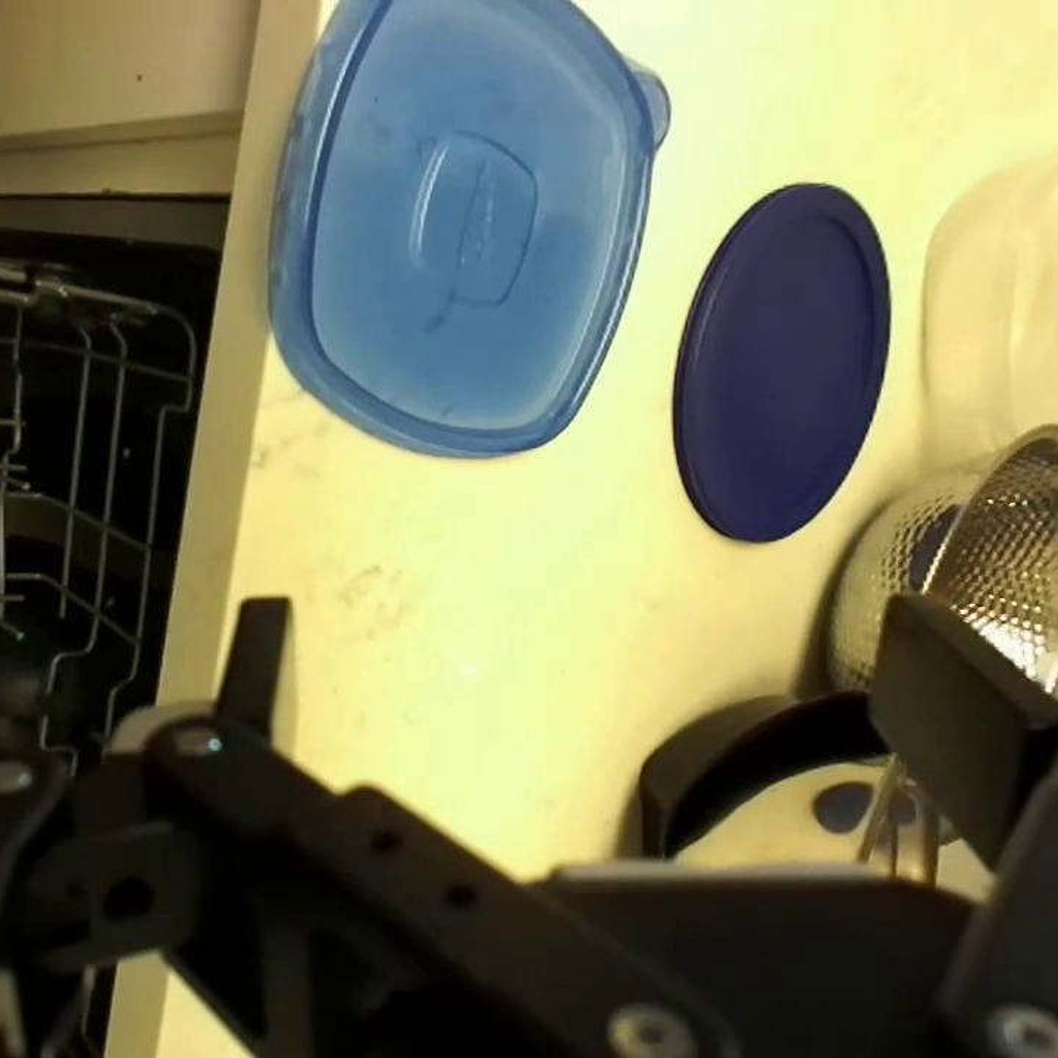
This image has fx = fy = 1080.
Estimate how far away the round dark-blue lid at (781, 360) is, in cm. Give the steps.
Real size ~ 18.1 cm
Endpoints: (740, 541), (822, 185)
Size in pixels = sqrt((822 - 740)**2 + (541 - 185)**2) = 365 px
Distance from the camera = focal length * real size / size in pixels = 1080 * 18.1 / 365 = 53.6 cm
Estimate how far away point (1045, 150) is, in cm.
69.2
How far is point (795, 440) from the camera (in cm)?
57.1
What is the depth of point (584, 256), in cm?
43.9
